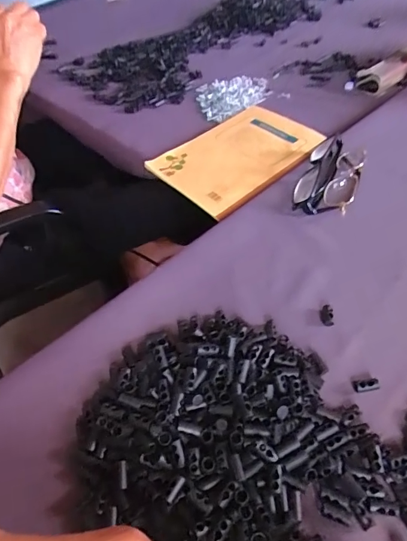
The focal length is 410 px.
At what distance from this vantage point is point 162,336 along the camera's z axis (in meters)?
0.36

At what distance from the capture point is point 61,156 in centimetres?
74.4

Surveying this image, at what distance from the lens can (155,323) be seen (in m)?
0.38

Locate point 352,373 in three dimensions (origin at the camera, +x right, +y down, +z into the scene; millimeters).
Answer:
(122, 85, 336)

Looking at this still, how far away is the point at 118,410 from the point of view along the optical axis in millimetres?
312

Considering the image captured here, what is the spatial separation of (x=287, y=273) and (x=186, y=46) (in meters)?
0.60

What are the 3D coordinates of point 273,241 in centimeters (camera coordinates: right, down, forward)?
(7.4, -3.0, 43.1)

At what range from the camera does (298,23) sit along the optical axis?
87.0 centimetres

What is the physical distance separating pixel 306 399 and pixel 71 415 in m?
0.19

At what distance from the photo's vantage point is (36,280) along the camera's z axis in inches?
28.27

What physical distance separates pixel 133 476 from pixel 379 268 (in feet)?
0.95

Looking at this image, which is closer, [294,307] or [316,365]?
[316,365]

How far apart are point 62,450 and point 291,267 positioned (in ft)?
0.85

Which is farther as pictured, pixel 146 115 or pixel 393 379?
pixel 146 115

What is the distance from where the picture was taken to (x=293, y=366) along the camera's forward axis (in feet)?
1.07

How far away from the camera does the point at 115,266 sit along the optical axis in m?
0.74

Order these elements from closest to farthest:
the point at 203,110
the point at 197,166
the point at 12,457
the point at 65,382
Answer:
the point at 12,457
the point at 65,382
the point at 197,166
the point at 203,110

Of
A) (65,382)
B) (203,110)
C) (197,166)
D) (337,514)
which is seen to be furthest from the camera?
(203,110)

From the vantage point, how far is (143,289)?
395 millimetres

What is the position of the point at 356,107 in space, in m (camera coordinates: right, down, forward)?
(0.242, -0.258, 0.649)

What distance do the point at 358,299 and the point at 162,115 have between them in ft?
1.46

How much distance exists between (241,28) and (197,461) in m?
0.86
